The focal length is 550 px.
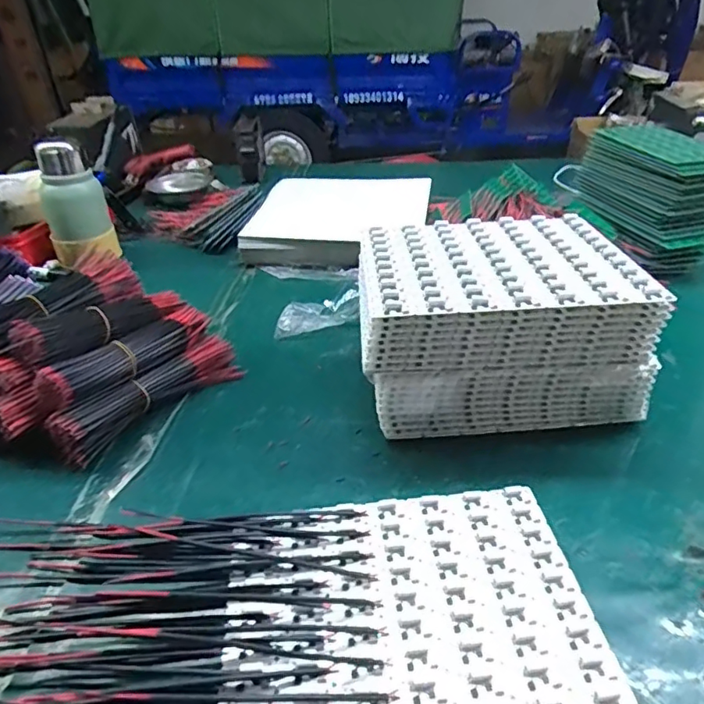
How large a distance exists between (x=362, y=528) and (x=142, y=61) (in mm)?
2392

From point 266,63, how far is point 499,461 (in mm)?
2623

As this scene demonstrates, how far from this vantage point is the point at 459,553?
412 mm

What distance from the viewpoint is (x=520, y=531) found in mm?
426

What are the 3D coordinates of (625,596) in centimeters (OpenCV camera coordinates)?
(18.7, 16.7, 37.9)

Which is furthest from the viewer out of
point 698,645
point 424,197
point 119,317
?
point 424,197

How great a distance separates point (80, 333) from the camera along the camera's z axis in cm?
52.3

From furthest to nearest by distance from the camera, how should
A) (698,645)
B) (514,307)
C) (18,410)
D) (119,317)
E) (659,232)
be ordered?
(659,232)
(119,317)
(18,410)
(514,307)
(698,645)

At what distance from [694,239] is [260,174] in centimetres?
80.4

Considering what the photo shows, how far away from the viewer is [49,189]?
74.8 cm

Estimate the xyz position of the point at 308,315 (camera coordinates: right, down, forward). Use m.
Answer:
(-0.054, -0.045, 0.690)

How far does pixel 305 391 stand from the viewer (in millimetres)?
587

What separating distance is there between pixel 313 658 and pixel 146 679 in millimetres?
104

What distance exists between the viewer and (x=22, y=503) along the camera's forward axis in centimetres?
46.8

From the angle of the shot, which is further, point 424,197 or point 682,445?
point 424,197

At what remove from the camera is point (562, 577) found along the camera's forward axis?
0.39 meters

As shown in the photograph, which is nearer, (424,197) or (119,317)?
(119,317)

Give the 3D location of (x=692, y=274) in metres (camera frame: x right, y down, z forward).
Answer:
(0.484, -0.110, 0.785)

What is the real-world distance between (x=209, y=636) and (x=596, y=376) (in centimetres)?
37.2

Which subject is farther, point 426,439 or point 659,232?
point 659,232

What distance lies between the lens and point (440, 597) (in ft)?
1.26

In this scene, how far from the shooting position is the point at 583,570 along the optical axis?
0.40m

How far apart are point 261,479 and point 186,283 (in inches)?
15.76
